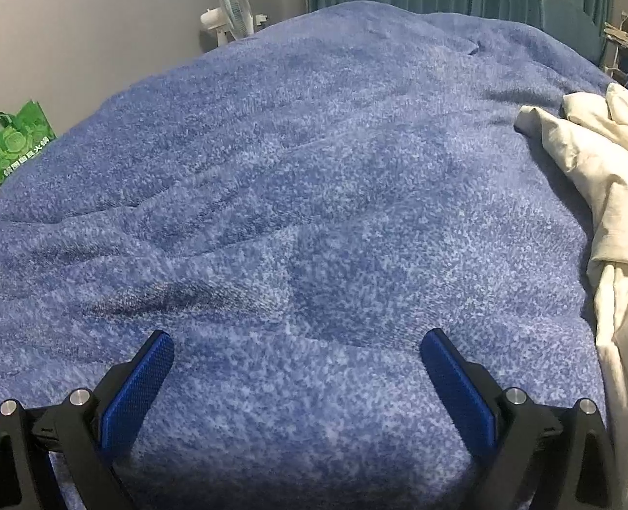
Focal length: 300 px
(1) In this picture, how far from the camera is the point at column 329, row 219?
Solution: roughly 147 millimeters
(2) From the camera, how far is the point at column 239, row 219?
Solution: roughly 145 millimeters
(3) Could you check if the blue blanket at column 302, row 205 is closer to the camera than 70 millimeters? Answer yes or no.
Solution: no
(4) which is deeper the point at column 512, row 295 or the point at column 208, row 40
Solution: the point at column 208, row 40
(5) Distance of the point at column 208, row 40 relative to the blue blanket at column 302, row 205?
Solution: roughly 1766 millimeters
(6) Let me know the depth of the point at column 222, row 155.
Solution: roughly 192 millimeters
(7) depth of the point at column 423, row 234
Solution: roughly 139 millimeters
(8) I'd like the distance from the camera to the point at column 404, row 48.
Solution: roughly 283 millimeters
